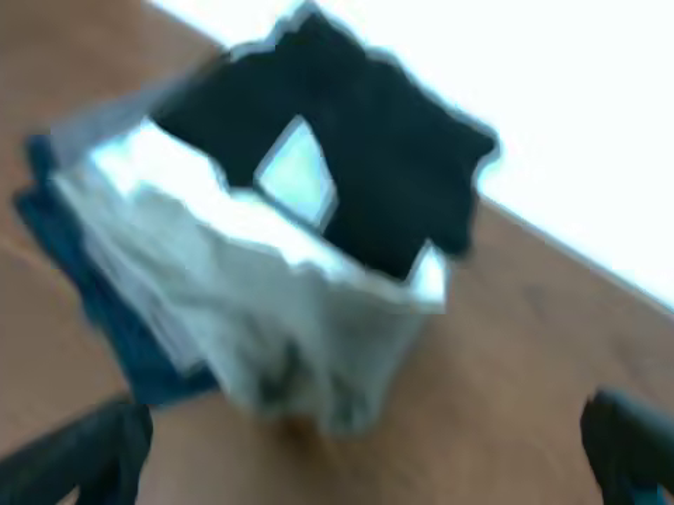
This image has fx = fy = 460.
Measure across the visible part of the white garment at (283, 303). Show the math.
Actual size ≈ 26.5 cm
Opposite edges: (71, 208), (403, 357)
Size in the image = √((403 − 71)² + (357 − 208)²) = 364 px
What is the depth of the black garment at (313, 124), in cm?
34.0
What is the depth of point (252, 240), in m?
0.31
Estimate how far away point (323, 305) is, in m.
0.30
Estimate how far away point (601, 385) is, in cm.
45.3
